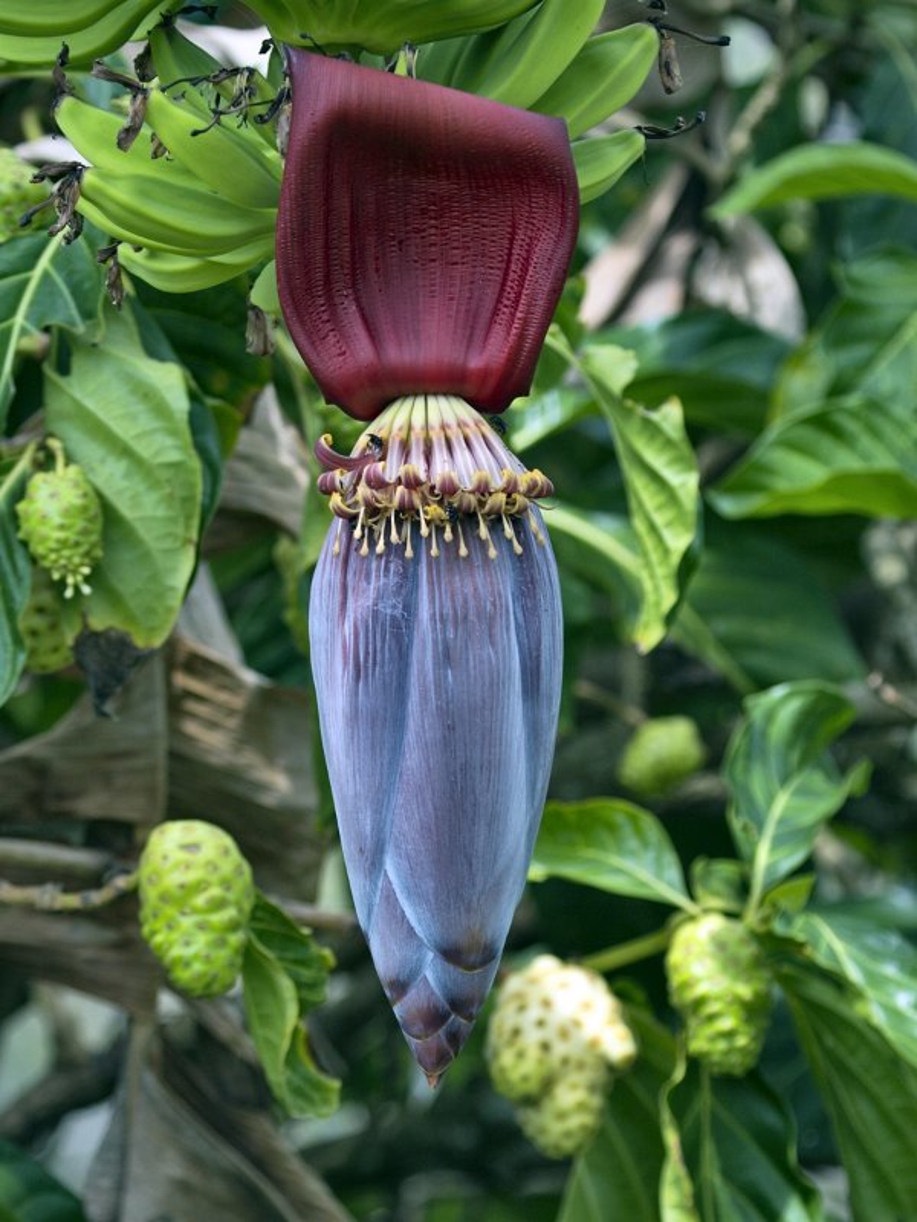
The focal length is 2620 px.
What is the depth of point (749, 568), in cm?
172.9
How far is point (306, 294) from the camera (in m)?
0.812
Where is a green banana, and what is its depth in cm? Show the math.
Location: (170, 214)
Edge pixels: (80, 196), (272, 235)
Apparent size = √((272 - 80)² + (235 - 196)²) = 196 px
Real size ≈ 6.3 cm
Depth = focal length × real size / apparent size = 2620 × 6.3 / 196 = 84.2 cm
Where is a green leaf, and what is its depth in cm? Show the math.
Location: (132, 477)
Edge pixels: (110, 321), (153, 645)
Apparent size = √((153 - 110)² + (645 - 321)²) = 327 px
Real size ≈ 13.9 cm
Depth = focal length × real size / apparent size = 2620 × 13.9 / 327 = 111.4 cm
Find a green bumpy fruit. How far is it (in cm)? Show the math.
Location: (557, 1051)
Edge pixels: (552, 955), (561, 1157)
Apparent size = √((561 - 552)² + (1157 - 955)²) = 202 px
Real size ≈ 10.1 cm
Depth = focal length × real size / apparent size = 2620 × 10.1 / 202 = 131.0 cm
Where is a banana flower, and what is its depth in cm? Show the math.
Location: (430, 509)
Edge pixels: (414, 81), (445, 1066)
Apparent size = √((445 - 414)² + (1066 - 81)²) = 985 px
Real size ≈ 30.5 cm
Depth = focal length × real size / apparent size = 2620 × 30.5 / 985 = 81.1 cm
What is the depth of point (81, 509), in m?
1.081
